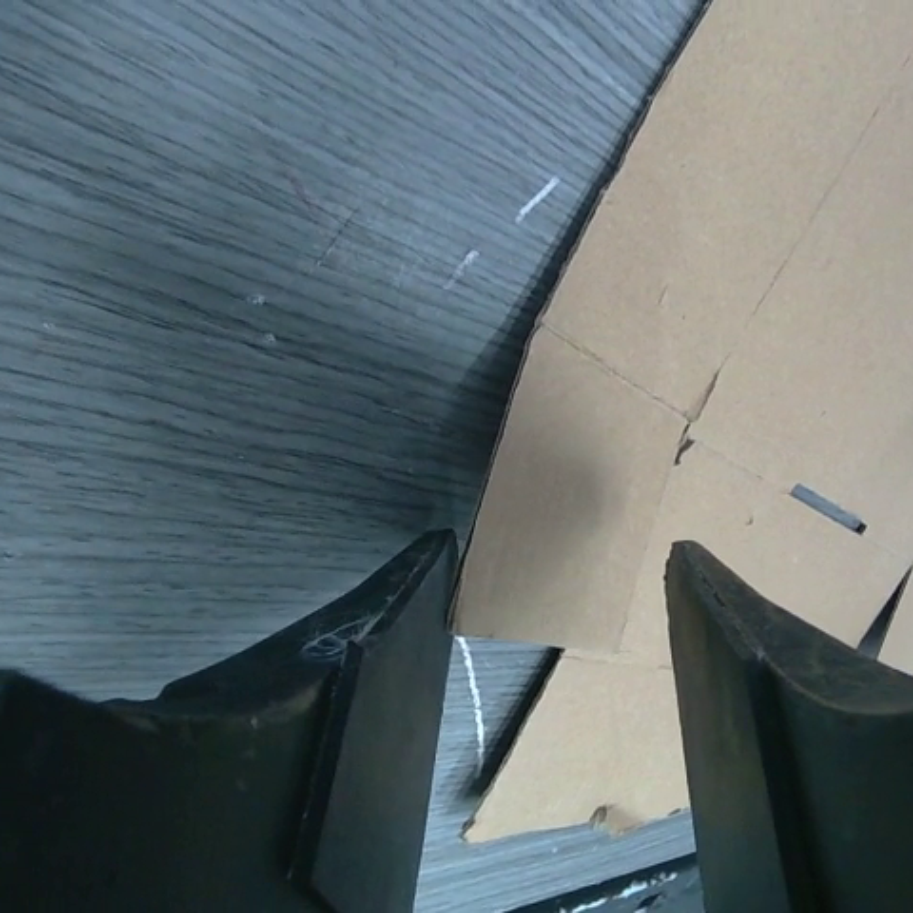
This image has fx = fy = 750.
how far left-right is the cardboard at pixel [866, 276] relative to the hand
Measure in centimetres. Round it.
8 right
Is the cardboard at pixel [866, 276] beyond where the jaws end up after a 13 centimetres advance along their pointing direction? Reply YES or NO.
NO
